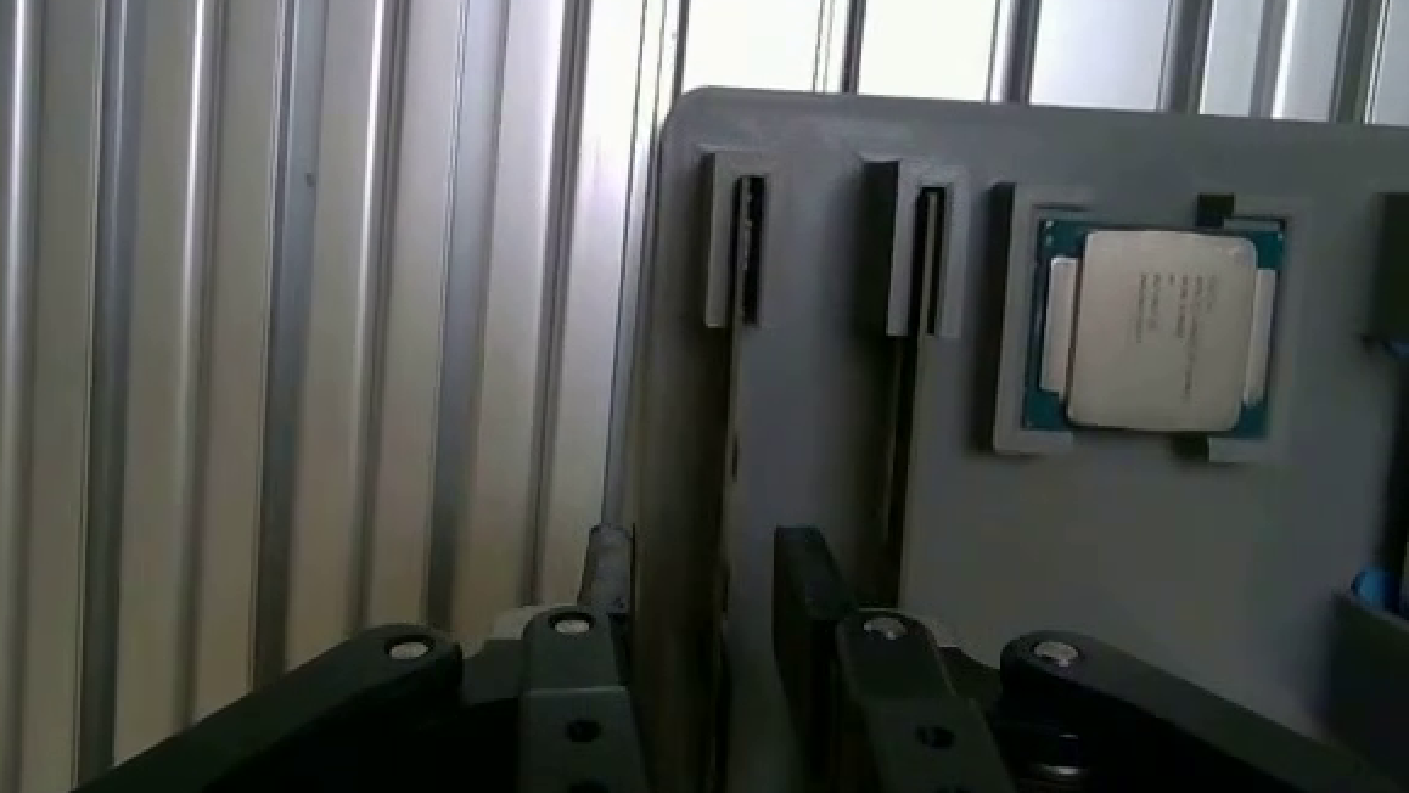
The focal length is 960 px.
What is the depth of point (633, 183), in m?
0.216
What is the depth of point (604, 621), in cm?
11.0
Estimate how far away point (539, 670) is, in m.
0.097
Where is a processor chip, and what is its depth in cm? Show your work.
Location: (1152, 324)
Opposite edges: (1031, 322), (1272, 333)
Size in the image = √((1272 − 1031)² + (333 − 322)²) = 241 px
Physical size ≈ 5.2 cm
Distance = focal length × physical size ÷ size in the image = 960 × 5.2 ÷ 241 = 20.7 cm
